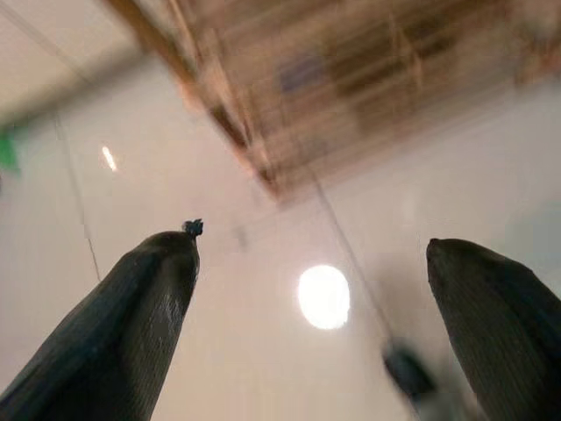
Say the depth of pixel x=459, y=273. It's 3.3 in away.
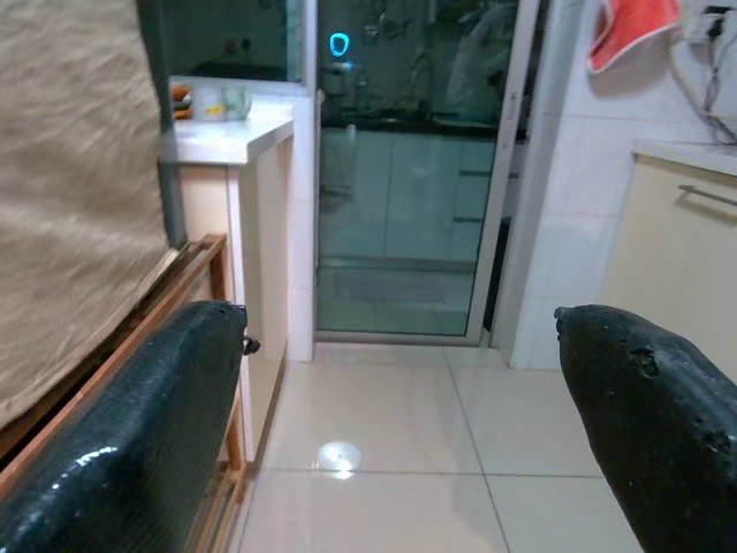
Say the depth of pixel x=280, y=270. It's 47.5 in away.
